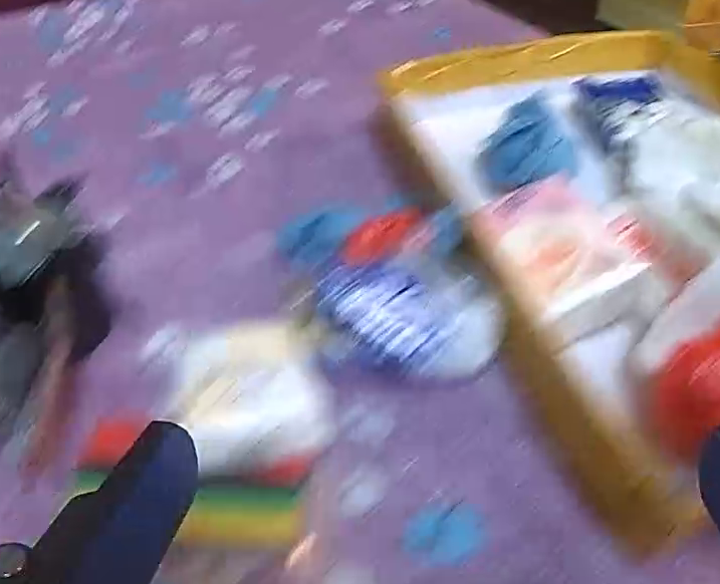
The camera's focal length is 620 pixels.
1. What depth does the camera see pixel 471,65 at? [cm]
About 38.1 cm from the camera.
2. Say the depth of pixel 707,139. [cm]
I'd say 27.2 cm.
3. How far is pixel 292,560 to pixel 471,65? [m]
roughly 0.318 m
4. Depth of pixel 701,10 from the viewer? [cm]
That's 178.0 cm.
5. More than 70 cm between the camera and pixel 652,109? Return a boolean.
false
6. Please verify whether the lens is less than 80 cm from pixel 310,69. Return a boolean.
true
